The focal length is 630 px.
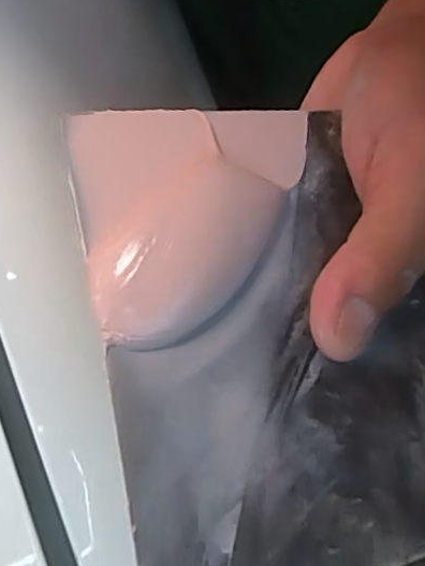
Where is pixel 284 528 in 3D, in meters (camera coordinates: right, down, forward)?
(0.017, 0.058, 0.158)

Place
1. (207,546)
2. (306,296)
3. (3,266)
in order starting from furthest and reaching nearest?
(3,266), (306,296), (207,546)

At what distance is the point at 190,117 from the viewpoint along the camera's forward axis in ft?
0.630

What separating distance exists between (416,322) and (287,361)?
4.1 cm

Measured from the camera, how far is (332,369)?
17.3 centimetres

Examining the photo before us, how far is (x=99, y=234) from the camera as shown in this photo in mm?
174

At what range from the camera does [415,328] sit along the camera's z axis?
18.3cm

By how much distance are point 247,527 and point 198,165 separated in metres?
0.096

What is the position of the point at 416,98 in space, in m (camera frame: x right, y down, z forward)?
(0.056, -0.051, 0.167)

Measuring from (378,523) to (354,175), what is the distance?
0.093 meters

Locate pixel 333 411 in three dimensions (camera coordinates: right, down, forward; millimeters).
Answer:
(32, 33, 170)

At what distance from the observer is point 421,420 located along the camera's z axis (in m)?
0.172

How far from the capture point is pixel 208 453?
0.161 metres

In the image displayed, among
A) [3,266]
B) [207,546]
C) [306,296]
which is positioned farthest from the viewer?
[3,266]

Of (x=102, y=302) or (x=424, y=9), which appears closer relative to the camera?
(x=102, y=302)

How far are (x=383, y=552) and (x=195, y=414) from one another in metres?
0.056

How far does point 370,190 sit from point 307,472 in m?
0.076

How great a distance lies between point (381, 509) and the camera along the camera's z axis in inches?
6.40

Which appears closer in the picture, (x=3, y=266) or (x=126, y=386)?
(x=126, y=386)

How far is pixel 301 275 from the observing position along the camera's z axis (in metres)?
0.182

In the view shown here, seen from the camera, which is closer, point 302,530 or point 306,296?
point 302,530

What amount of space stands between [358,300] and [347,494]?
0.158 feet

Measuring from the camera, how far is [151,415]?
16.3cm
